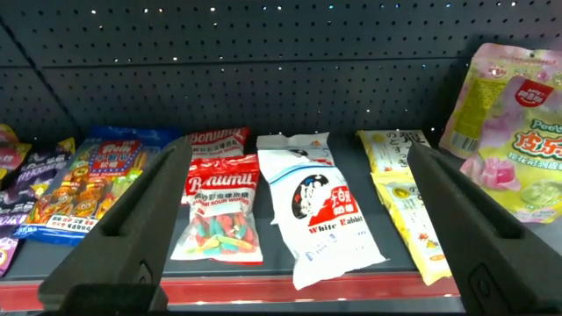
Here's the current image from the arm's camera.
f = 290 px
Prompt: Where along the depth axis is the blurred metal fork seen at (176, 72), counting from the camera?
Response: Not found.

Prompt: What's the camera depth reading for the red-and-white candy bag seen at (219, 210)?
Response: 0.436 metres.

